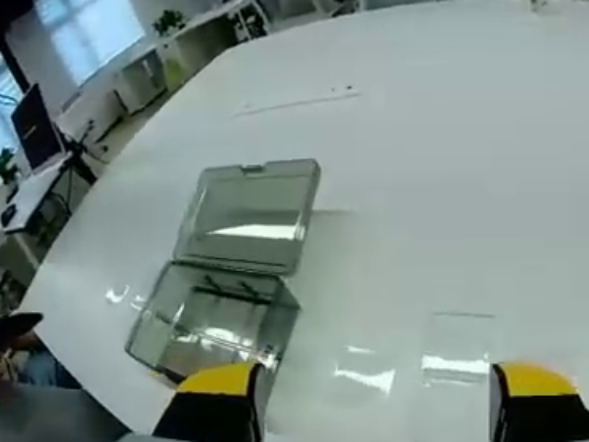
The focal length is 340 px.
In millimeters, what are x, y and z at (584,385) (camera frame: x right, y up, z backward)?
(197, -122, -150)

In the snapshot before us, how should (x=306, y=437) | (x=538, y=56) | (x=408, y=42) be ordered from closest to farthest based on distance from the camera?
1. (x=306, y=437)
2. (x=538, y=56)
3. (x=408, y=42)

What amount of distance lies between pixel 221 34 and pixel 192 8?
1719 millimetres

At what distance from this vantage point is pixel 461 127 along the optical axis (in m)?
0.383

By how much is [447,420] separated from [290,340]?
0.498 ft

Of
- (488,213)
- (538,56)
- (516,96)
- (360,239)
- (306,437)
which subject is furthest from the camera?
(538,56)

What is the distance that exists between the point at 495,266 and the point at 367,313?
119 mm

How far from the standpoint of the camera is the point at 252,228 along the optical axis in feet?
1.128

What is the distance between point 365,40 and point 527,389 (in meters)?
0.829

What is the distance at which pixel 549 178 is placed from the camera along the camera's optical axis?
27.5 cm

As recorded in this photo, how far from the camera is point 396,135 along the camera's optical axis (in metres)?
0.423

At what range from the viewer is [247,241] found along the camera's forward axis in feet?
1.118

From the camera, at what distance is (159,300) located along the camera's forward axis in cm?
34.7

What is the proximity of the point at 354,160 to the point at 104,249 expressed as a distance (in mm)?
478

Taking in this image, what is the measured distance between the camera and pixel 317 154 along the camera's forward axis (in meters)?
0.465

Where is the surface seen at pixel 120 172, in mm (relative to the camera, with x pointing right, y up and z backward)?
(-459, 121, -790)

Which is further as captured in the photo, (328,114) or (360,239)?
(328,114)

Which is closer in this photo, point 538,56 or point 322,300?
point 322,300

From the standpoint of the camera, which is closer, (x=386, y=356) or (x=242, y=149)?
(x=386, y=356)

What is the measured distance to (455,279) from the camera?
0.851 feet

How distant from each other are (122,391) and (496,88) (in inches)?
25.86

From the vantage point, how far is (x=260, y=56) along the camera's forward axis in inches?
37.79

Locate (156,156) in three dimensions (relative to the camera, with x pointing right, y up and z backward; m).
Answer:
(-0.332, 0.148, -0.740)
